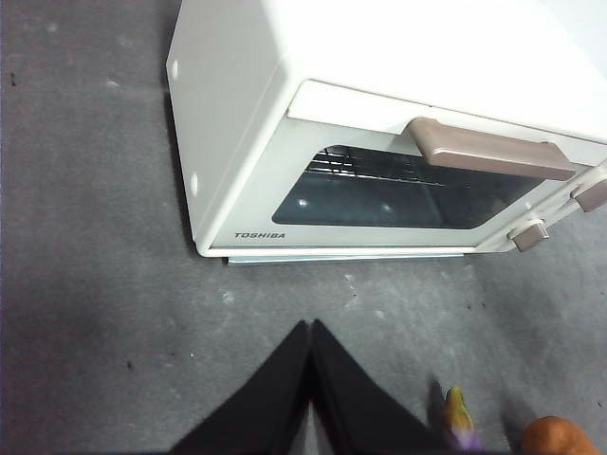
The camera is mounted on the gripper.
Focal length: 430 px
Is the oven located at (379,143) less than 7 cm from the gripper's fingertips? no
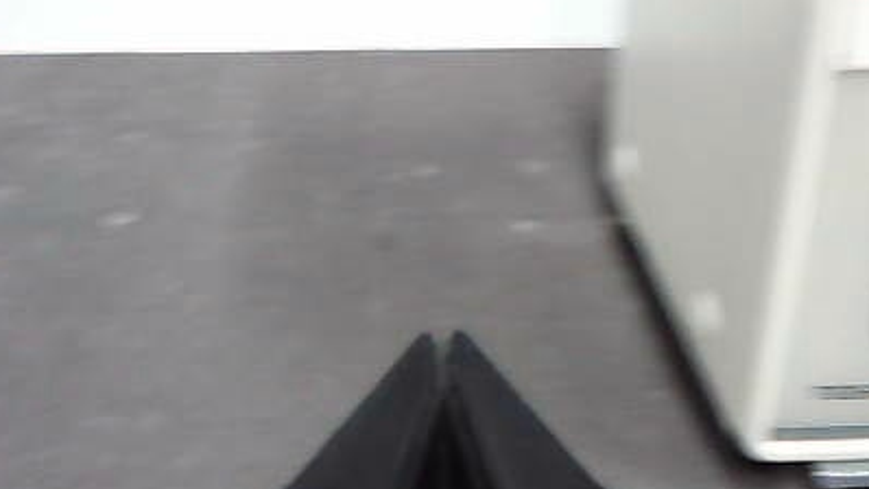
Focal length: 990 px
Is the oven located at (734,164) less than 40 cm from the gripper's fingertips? yes
